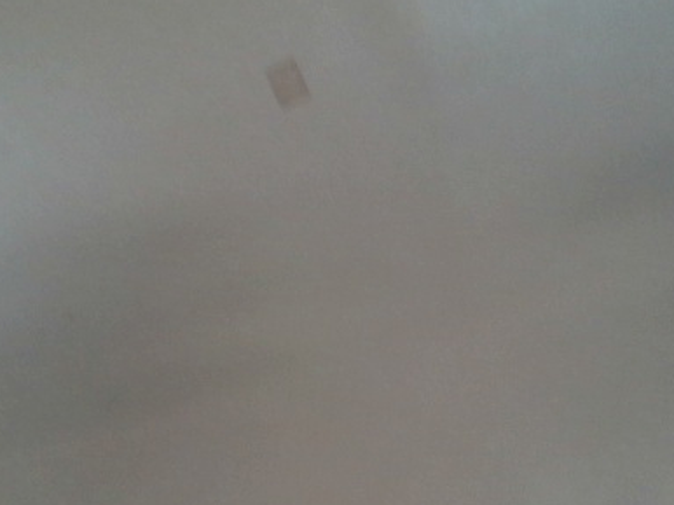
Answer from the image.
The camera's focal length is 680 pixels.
Relative to the camera, the spot at <180, 430> sits at a depth of fifty-five centimetres.
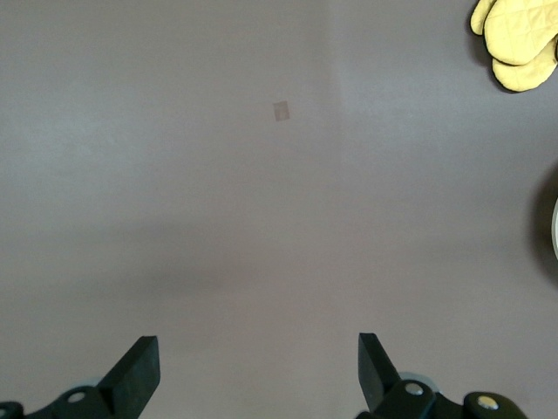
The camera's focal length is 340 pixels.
Relative to the camera, the spot at <486, 377> sits at a depth of sixty-three centimetres.
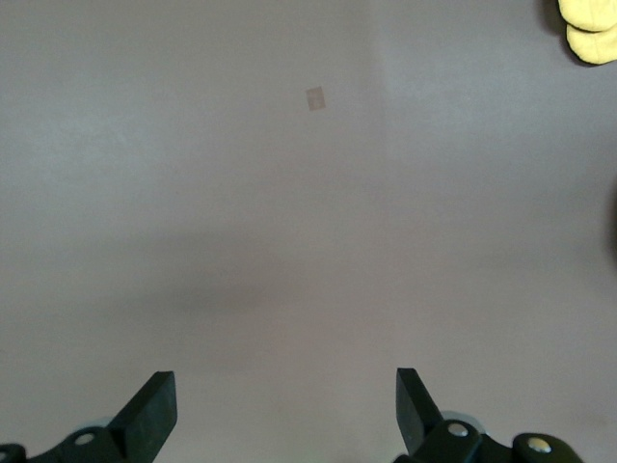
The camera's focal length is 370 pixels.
Relative to the camera, the spot at <143, 77> sits at a depth of fifty-four centimetres.
